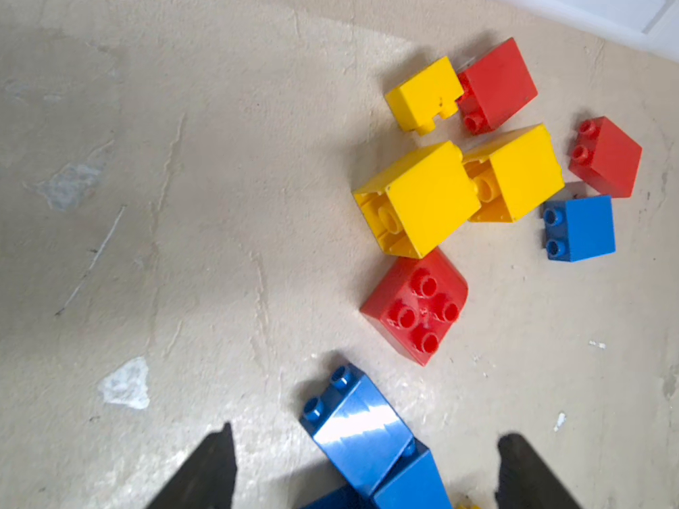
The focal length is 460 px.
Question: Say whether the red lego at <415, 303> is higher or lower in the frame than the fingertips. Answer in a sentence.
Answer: The red lego at <415, 303> is higher in the frame.

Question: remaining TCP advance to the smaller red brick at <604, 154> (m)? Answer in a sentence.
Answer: Ignoring sideways offset, the smaller red brick at <604, 154> is ahead of the fingertips along the tool axis by 0.183 metres.

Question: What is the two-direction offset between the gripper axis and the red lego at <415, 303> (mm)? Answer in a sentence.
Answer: Aligning the claw with the red lego at <415, 303> in the gripper frame takes 23 millimetres to the right and 39 millimetres down.

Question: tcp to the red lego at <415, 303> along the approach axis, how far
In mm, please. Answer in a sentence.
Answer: For the fingertips to be even with the red lego at <415, 303>, the arm must advance 97 millimetres.

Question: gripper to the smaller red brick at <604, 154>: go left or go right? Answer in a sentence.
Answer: The smaller red brick at <604, 154> lies to the gripper's right.

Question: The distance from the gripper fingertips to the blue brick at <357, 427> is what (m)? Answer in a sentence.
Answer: Distance from the claw tips to the blue brick at <357, 427> is estimated at 0.101 metres.

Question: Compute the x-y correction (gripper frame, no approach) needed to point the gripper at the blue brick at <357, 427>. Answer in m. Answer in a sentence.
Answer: The in-plane displacement from the gripper axis to the blue brick at <357, 427> amounts to 0.002 metres to the left and 0.075 metres down.

